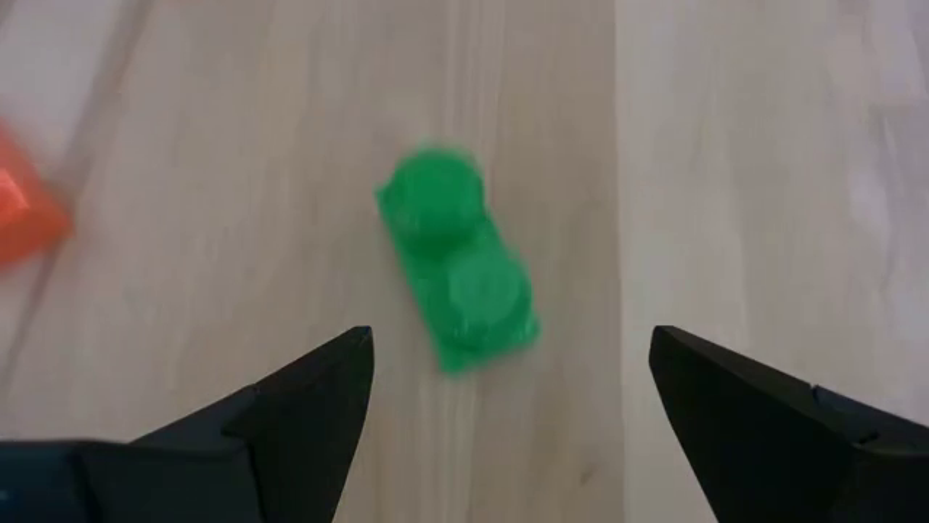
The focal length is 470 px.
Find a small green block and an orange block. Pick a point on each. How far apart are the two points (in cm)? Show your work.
Small green block: at (466, 275), depth ≈ 12.3 cm
Orange block: at (34, 218), depth ≈ 13.9 cm
Gap across the image ≈ 13.0 cm
Depth gap = 13.9 - 12.3 = 1.6 cm
Straight-line distance = √(gap across the image² + depth gap²) = √(13.0² + 1.6²) = 13.1 cm
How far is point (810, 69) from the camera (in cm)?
20.1
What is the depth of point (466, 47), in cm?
18.8
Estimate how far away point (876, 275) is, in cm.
17.3
